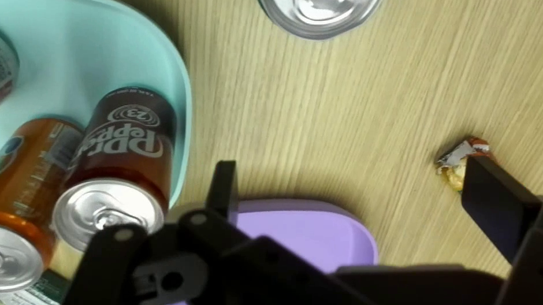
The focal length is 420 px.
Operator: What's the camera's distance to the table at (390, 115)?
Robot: approx. 33.6 cm
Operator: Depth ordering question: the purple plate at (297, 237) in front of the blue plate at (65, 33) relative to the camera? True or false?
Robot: false
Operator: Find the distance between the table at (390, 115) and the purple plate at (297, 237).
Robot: approx. 14.0 cm
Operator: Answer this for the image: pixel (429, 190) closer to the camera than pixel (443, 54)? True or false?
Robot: false
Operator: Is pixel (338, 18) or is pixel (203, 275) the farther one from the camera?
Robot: pixel (338, 18)
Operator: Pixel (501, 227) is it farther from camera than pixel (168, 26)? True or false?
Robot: false
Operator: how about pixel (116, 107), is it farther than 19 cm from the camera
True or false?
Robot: true
